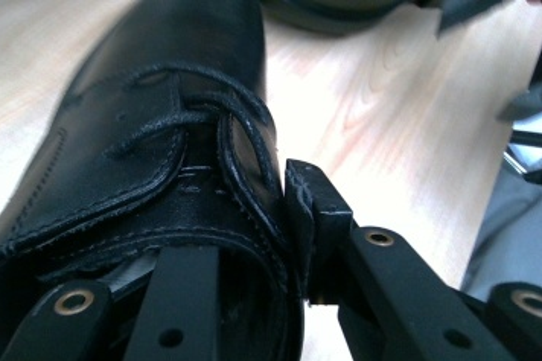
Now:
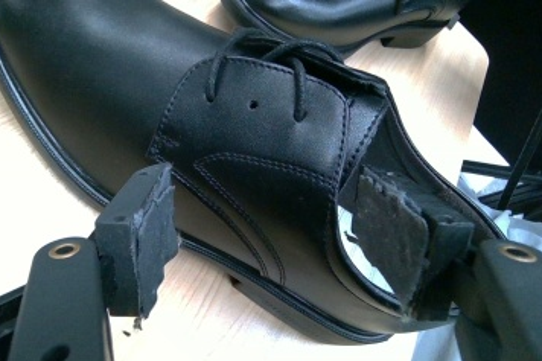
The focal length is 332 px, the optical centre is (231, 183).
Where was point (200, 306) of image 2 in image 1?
hidden
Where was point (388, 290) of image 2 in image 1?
hidden
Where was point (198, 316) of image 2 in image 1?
hidden
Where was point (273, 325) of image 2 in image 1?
hidden
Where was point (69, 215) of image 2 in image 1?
hidden
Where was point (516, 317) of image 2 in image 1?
on the gripper
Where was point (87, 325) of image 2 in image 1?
on the gripper
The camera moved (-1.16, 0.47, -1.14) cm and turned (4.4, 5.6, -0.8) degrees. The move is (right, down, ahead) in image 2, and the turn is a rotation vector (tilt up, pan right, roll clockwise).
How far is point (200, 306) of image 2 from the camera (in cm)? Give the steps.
Match in image 1: hidden, so can't triangulate
Estimated depth ≈ 17.4 cm
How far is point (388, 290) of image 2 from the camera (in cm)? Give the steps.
Match in image 1: hidden, so can't triangulate
Estimated depth ≈ 11.5 cm
